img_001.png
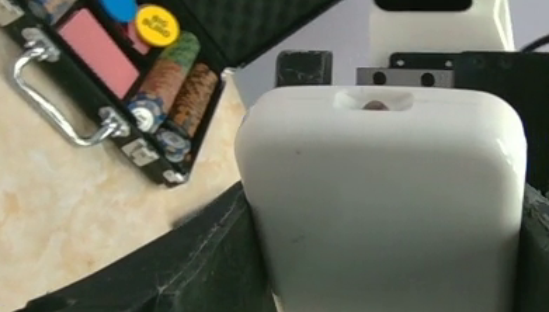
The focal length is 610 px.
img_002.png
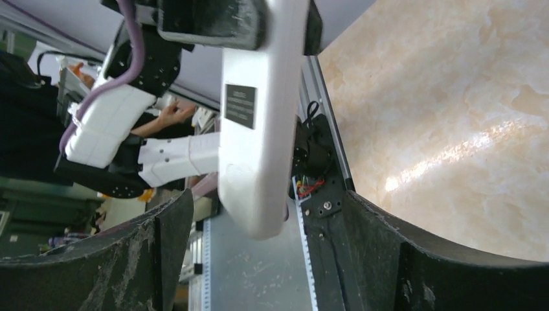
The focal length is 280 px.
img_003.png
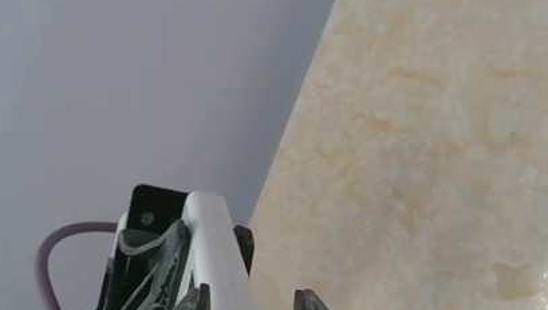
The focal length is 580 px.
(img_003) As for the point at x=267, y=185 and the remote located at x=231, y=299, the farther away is the point at x=267, y=185.
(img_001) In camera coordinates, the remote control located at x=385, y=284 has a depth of 120mm.
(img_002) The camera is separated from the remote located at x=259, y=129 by 113mm.
